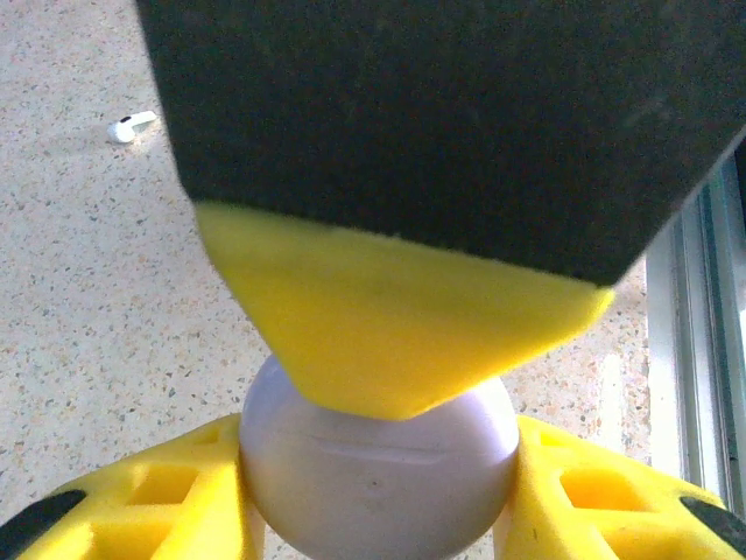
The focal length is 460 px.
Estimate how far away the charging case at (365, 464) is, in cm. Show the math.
Physical size: about 4.3 cm
Edges: (242, 451), (511, 480)
Apparent size = sqrt((511 - 242)^2 + (480 - 451)^2) = 271 px
Distance = focal length * physical size / apparent size = 460 * 4.3 / 271 = 7.3 cm
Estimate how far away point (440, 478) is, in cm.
6.9
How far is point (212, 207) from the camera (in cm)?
3.5
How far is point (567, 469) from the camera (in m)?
0.07
